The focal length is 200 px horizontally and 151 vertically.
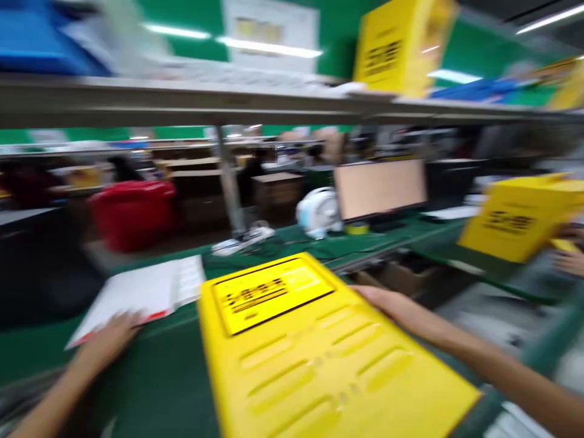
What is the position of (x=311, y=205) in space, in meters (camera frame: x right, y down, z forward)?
(0.078, -0.077, 0.814)

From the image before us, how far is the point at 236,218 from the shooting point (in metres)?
0.878

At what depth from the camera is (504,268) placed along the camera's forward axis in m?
0.642

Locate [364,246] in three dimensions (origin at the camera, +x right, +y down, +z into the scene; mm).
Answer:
(297, 150, 826)

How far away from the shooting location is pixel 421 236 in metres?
0.872

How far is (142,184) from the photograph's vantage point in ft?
6.278

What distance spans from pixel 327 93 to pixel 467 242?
79.3 cm

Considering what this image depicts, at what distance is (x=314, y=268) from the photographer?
38.4 centimetres

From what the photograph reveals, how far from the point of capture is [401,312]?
26.9 cm

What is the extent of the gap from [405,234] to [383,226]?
13.1cm

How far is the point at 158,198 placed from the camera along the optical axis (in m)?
1.966

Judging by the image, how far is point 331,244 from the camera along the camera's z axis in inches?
33.09

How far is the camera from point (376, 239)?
0.873 meters

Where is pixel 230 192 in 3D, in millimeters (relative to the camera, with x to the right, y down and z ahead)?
(-258, -146, 795)
